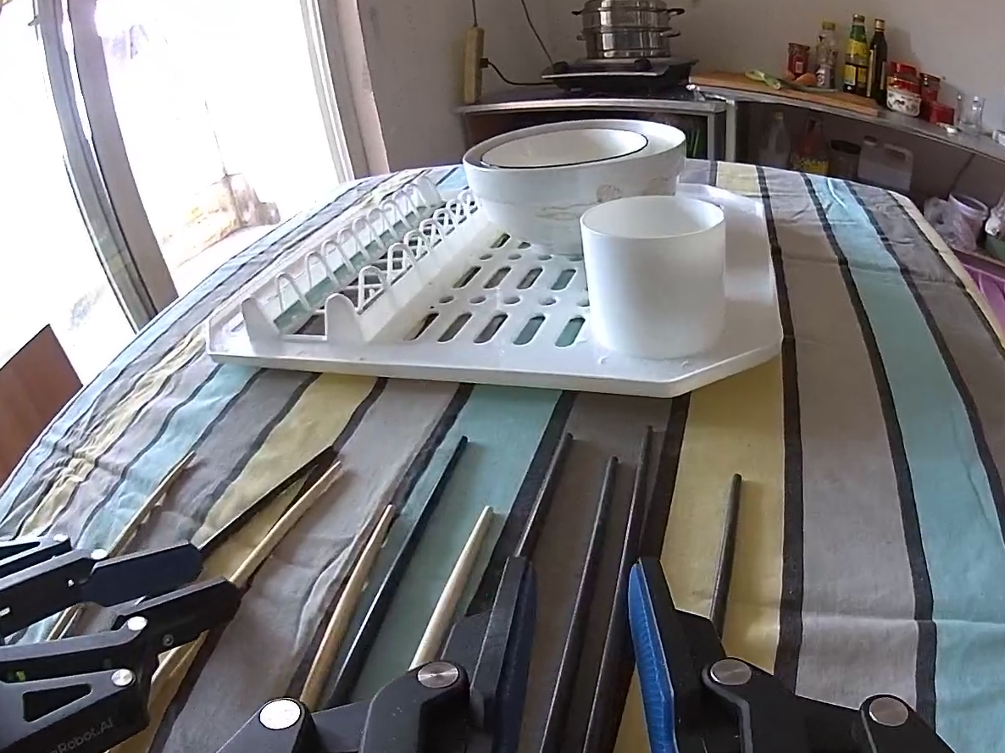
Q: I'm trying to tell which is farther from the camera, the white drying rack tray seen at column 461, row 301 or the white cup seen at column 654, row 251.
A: the white drying rack tray
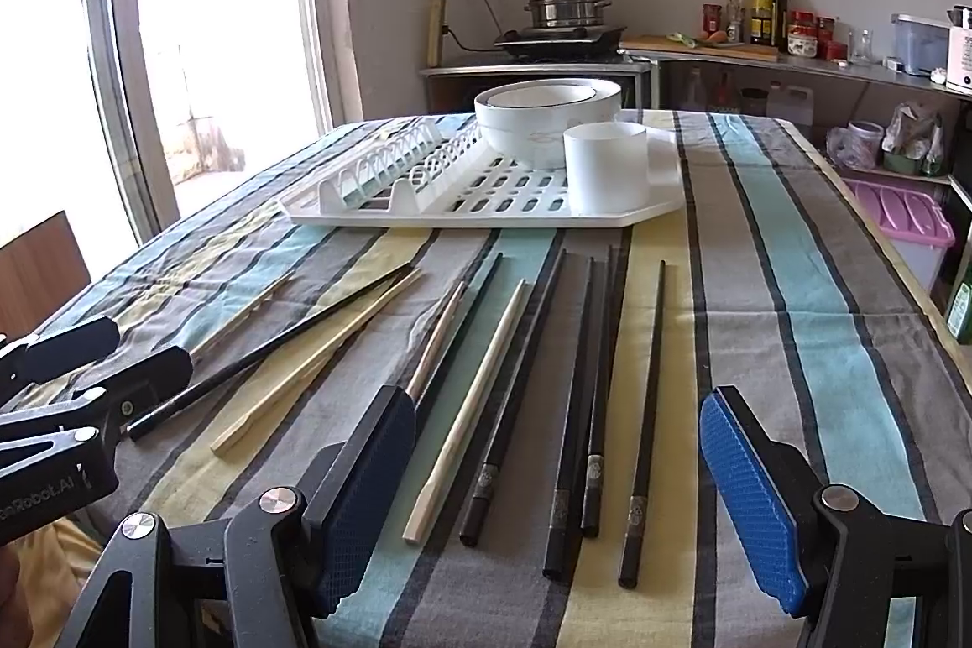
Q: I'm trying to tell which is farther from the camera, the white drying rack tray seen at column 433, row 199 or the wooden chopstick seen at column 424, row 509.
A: the white drying rack tray
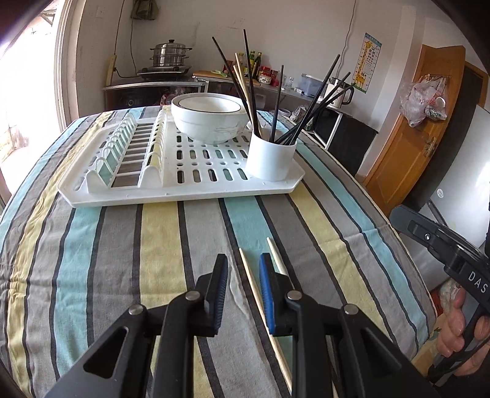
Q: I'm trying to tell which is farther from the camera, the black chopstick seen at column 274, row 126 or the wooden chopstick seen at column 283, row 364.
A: the black chopstick
